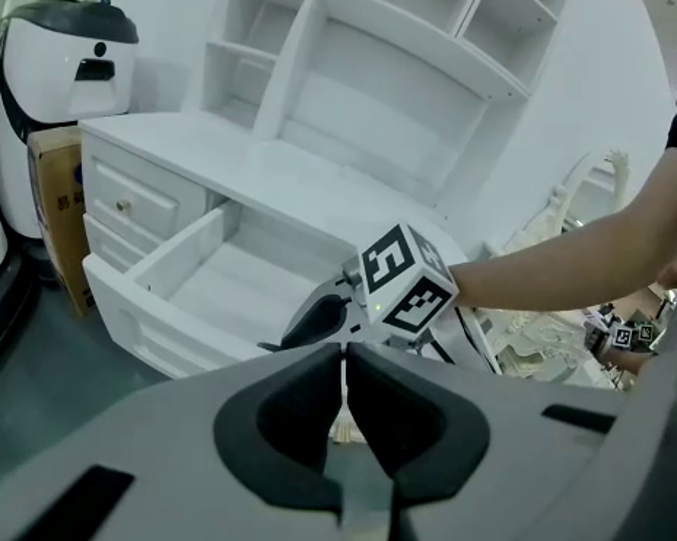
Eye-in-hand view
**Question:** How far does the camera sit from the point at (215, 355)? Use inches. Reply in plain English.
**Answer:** The depth of the point at (215, 355) is 7.3 inches.

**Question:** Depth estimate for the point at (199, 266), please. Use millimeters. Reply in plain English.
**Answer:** The distance between the lens and the point at (199, 266) is 340 millimeters.

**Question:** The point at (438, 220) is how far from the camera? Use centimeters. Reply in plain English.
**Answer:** In this image, the depth of the point at (438, 220) is roughly 76.5 centimeters.

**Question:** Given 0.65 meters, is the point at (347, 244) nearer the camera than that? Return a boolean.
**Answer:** true

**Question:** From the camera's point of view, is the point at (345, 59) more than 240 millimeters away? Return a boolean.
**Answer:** true

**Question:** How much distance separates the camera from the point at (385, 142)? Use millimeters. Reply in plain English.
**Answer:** The distance from the camera to the point at (385, 142) is 785 millimeters.

